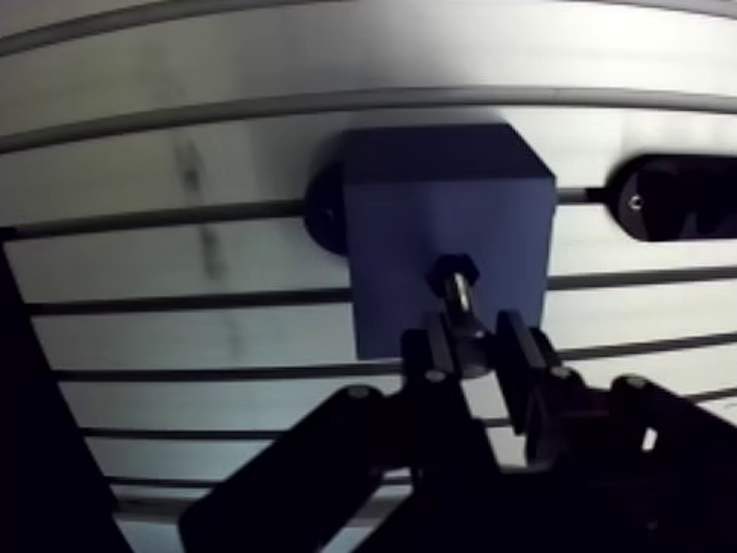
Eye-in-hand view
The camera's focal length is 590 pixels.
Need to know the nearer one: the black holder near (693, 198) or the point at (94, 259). the black holder near (693, 198)
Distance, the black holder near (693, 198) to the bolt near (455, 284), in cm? 13.7cm
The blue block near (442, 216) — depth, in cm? 20.1cm
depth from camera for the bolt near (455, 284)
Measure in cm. 20.0cm
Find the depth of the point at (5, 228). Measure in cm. 28.1cm
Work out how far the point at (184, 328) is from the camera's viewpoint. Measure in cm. 31.0cm
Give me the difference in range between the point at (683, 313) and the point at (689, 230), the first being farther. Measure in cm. 7.0cm
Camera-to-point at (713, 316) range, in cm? 31.3cm
